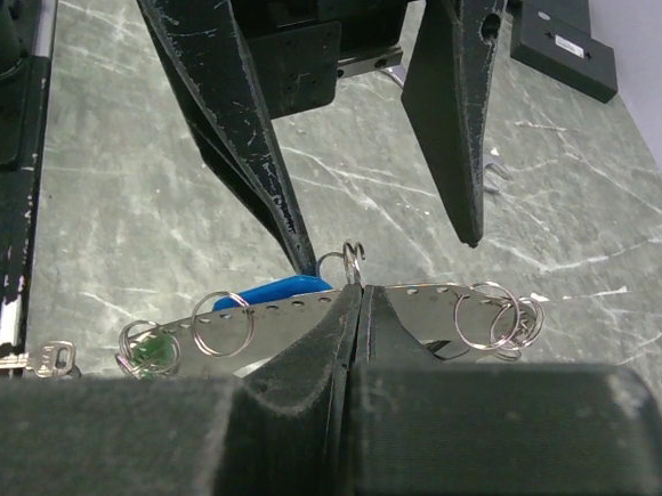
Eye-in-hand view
The depth of the point at (23, 111) is 41 centimeters.
In this image, the depth of the point at (471, 131) is roughly 17 centimeters.
In camera coordinates, the point at (421, 279) has a depth of 44 centimeters.
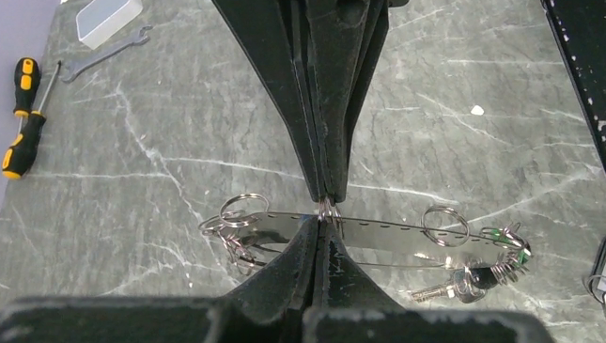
The depth of the point at (537, 166) is 29 centimeters.
In this image, the depth of the point at (603, 257) is roughly 25 centimeters.
In camera coordinates, the point at (462, 57) has a depth of 35 centimeters.
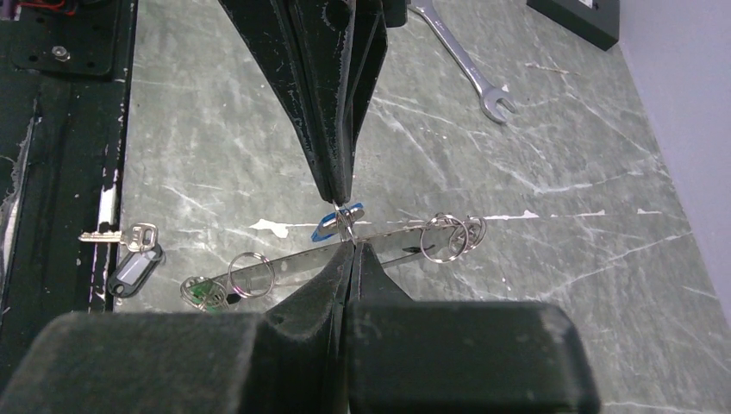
The depth of the point at (276, 131) is 37 centimeters.
In this image, the depth of the point at (551, 268) is roughly 43 centimeters.
In camera coordinates, the point at (493, 143) has a depth of 46 centimeters.
